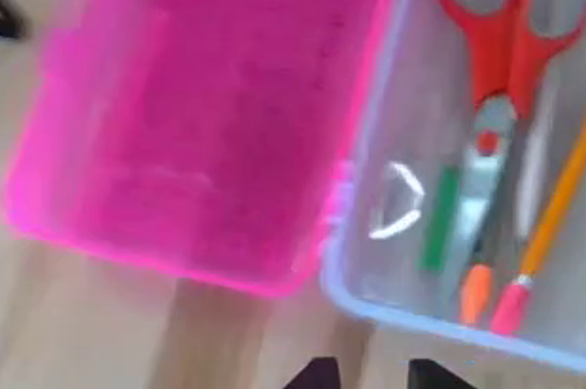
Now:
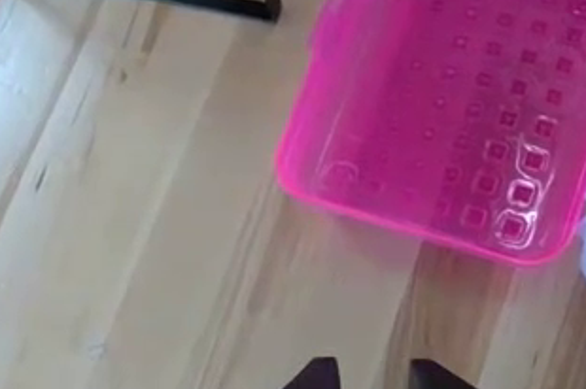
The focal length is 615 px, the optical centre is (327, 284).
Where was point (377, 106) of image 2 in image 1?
[128, 132]
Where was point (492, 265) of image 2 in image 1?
[249, 298]
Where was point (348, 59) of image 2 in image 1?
[95, 82]
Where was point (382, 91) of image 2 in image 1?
[133, 116]
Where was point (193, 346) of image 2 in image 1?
out of view
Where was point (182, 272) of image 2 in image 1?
out of view
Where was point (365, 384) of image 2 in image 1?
out of view
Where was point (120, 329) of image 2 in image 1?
out of view
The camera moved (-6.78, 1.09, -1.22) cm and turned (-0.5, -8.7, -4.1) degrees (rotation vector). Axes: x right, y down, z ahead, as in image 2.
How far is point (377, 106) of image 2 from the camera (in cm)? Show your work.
Match in image 1: (128, 132)
Lens distortion: small
Corrected for the turn = (128, 132) rotated by (0.5, 8.7, 4.1) degrees = (238, 122)
Disparity in x = 238 - 377 = -139 px
Pixels from centre = 238 - 327 = -89 px
Depth = (focal length * move right - pixels from centre * move ahead) / disparity = (615 * (-6.78) - (-89) * (-1.22)) / (-139) = (-4169.7 - 108.58) / (-139) = -4278.28 / (-139) = 30.8 cm
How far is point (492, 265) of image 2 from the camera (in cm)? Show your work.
Match in image 1: (249, 298)
Lens distortion: small
Corrected for the turn = (249, 298) rotated by (0.5, 8.7, 4.1) degrees = (342, 290)
Disparity in x = 342 - 492 = -150 px
Pixels from centre = 342 - 327 = 15 px
Depth = (focal length * move right - pixels from centre * move ahead) / disparity = (615 * (-6.78) - 15 * (-1.22)) / (-150) = (-4169.7 - (-18.3)) / (-150) = -4151.4 / (-150) = 27.7 cm
